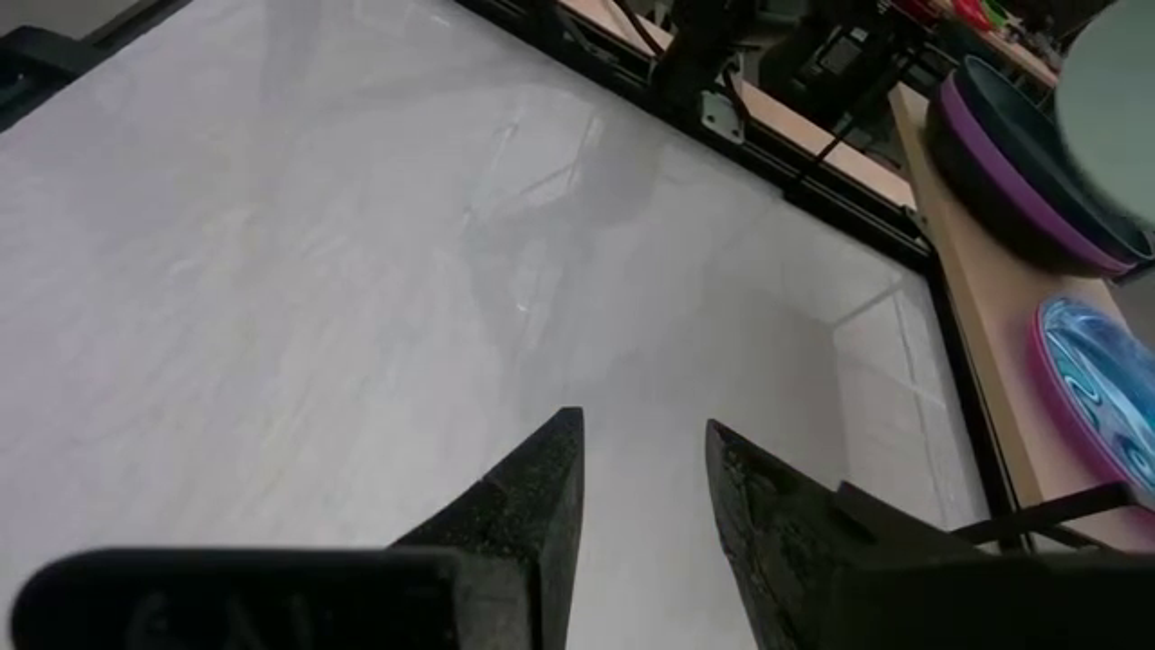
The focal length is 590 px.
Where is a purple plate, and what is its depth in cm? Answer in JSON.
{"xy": [1004, 170], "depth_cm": 37.6}
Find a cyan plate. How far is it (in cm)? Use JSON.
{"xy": [1101, 371], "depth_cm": 34.4}
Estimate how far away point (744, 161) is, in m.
0.587
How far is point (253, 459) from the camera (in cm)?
26.1
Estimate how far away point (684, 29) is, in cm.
52.6
